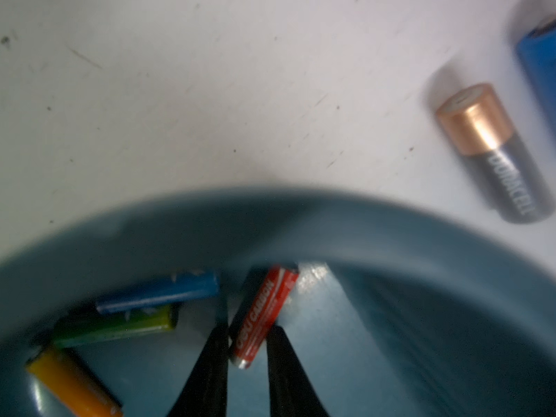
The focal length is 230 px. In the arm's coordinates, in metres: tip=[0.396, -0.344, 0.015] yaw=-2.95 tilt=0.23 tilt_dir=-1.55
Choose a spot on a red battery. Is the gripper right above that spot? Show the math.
Red battery: pixel (261, 313)
Spot straight below the gripper: (251, 338)
Gap right in the image ≈ 0.004 m
Gap up in the image ≈ 0.014 m
Image right, in the arm's axes = (cos(yaw), sin(yaw)) = (cos(-2.95), sin(-2.95)) = (-0.982, -0.190)
Image up, in the arm's axes = (-sin(yaw), cos(yaw)) = (0.190, -0.982)
Move = gap right * image right + gap up * image up = 0.004 * (-0.982, -0.190) + 0.014 * (0.190, -0.982) = (-0.001, -0.015) m
New position = tip + move = (0.396, -0.344) + (-0.001, -0.015) = (0.395, -0.359) m
Distance to move = sqrt((-0.001)^2 + (-0.015)^2) = 0.015 m
Lined up (within 0.02 m)? 0.015 < 0.02, so yes
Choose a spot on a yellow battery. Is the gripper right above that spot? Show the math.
Yellow battery: pixel (71, 382)
Spot straight below the gripper: (251, 338)
Gap right in the image ≈ -0.072 m
Gap up in the image ≈ -0.014 m
Image right, in the arm's axes = (cos(yaw), sin(yaw)) = (cos(-2.95), sin(-2.95)) = (-0.982, -0.190)
Image up, in the arm's axes = (-sin(yaw), cos(yaw)) = (0.190, -0.982)
Move = gap right * image right + gap up * image up = -0.072 * (-0.982, -0.190) + (-0.014) * (0.190, -0.982) = (0.068, 0.027) m
New position = tip + move = (0.396, -0.344) + (0.068, 0.027) = (0.464, -0.317) m
Distance to move = sqrt(0.068^2 + 0.027^2) = 0.073 m
Lined up (within 0.02 m)? 0.073 >= 0.02, so no
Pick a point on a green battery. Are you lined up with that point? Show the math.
Green battery: pixel (115, 327)
Spot straight below the gripper: (251, 338)
Gap right in the image ≈ -0.050 m
Gap up in the image ≈ 0.012 m
Image right, in the arm's axes = (cos(yaw), sin(yaw)) = (cos(-2.95), sin(-2.95)) = (-0.982, -0.190)
Image up, in the arm's axes = (-sin(yaw), cos(yaw)) = (0.190, -0.982)
Move = gap right * image right + gap up * image up = -0.050 * (-0.982, -0.190) + 0.012 * (0.190, -0.982) = (0.051, -0.002) m
New position = tip + move = (0.396, -0.344) + (0.051, -0.002) = (0.447, -0.346) m
Distance to move = sqrt(0.051^2 + (-0.002)^2) = 0.051 m
Lined up (within 0.02 m)? 0.051 >= 0.02, so no
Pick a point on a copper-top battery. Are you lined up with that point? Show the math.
Copper-top battery: pixel (493, 151)
Spot straight below the gripper: (251, 338)
Gap right in the image ≈ 0.076 m
Gap up in the image ≈ 0.069 m
Image right, in the arm's axes = (cos(yaw), sin(yaw)) = (cos(-2.95), sin(-2.95)) = (-0.982, -0.190)
Image up, in the arm's axes = (-sin(yaw), cos(yaw)) = (0.190, -0.982)
Move = gap right * image right + gap up * image up = 0.076 * (-0.982, -0.190) + 0.069 * (0.190, -0.982) = (-0.062, -0.082) m
New position = tip + move = (0.396, -0.344) + (-0.062, -0.082) = (0.334, -0.426) m
Distance to move = sqrt((-0.062)^2 + (-0.082)^2) = 0.103 m
Lined up (within 0.02 m)? 0.103 >= 0.02, so no
